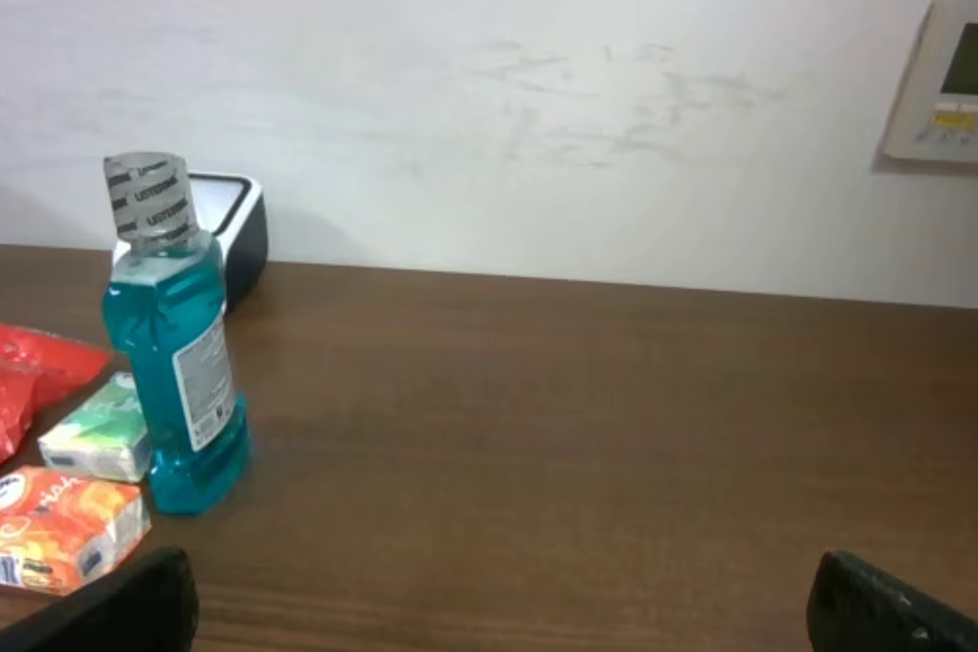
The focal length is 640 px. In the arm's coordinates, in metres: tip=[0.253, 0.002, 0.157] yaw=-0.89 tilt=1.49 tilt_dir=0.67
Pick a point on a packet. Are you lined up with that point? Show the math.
Packet: at (47, 528)
Going straight down, the gripper lands: below the picture
Error right in the picture ≈ -0.191 m
Error up in the picture ≈ 0.134 m
Picture right, in the arm's axes = (cos(yaw), sin(yaw)) = (cos(-0.89), sin(-0.89)) = (0.629, -0.777)
Picture up, in the arm's axes = (-sin(yaw), cos(yaw)) = (0.777, 0.629)
Move = error right × picture right + error up × picture up = -0.191 × (0.629, -0.777) + 0.134 × (0.777, 0.629) = (-0.016, 0.233) m
Goal = tip + move = (0.253, 0.002) + (-0.016, 0.233) = (0.237, 0.235) m
Length of the move = √((-0.016)² + 0.233²) = 0.234 m
Lined up (within 0.02 m)? 0.234 ≥ 0.02, so no
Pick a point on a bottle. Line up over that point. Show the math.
Bottle: at (164, 299)
Going straight down, the gripper lands: below the picture
Error right in the picture ≈ -0.144 m
Error up in the picture ≈ 0.182 m
Picture right, in the arm's axes = (cos(yaw), sin(yaw)) = (cos(-0.89), sin(-0.89)) = (0.629, -0.777)
Picture up, in the arm's axes = (-sin(yaw), cos(yaw)) = (0.777, 0.629)
Move = error right × picture right + error up × picture up = -0.144 × (0.629, -0.777) + 0.182 × (0.777, 0.629) = (0.051, 0.226) m
Goal = tip + move = (0.253, 0.002) + (0.051, 0.226) = (0.304, 0.228) m
Length of the move = √(0.051² + 0.226²) = 0.232 m
Lined up already (within 0.02 m)? 0.232 ≥ 0.02, so no
